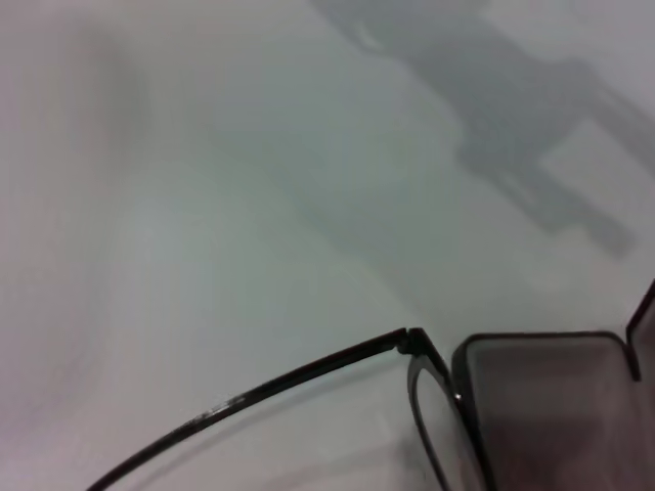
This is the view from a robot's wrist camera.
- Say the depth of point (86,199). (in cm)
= 24.5
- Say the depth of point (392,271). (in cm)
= 26.0
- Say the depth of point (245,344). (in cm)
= 23.5
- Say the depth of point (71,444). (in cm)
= 21.0
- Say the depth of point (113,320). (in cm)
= 22.9
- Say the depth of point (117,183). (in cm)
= 25.0
